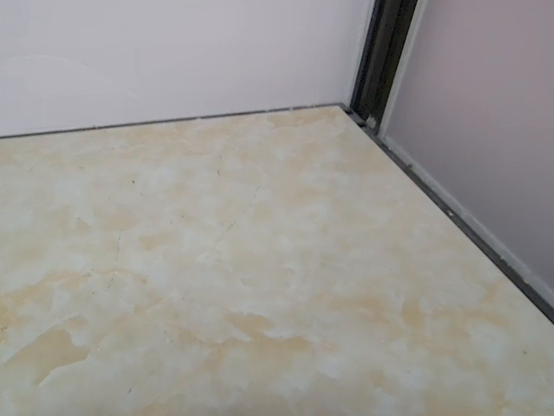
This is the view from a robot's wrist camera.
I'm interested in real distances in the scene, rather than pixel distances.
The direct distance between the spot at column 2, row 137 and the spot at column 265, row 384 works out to 38.1 centimetres.
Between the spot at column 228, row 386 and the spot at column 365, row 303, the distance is 10.4 centimetres.
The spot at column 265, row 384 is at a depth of 21.9 centimetres.
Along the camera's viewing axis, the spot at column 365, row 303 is 27.5 centimetres out.
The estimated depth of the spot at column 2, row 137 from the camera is 41.7 centimetres.
